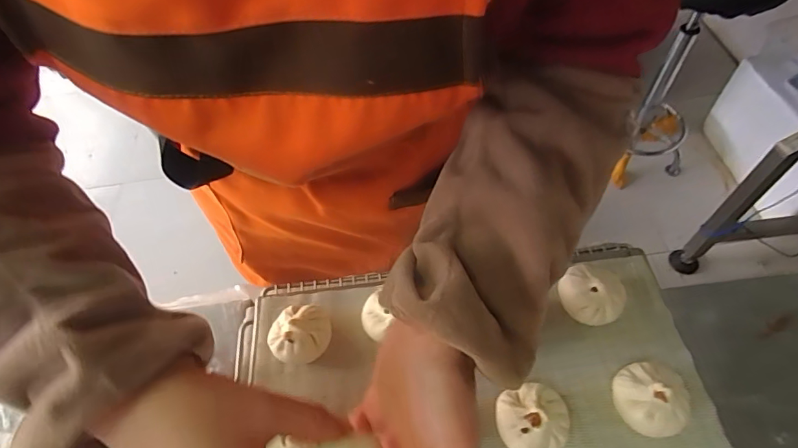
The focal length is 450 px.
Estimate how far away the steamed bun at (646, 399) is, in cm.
35.6
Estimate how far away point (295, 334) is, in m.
0.395
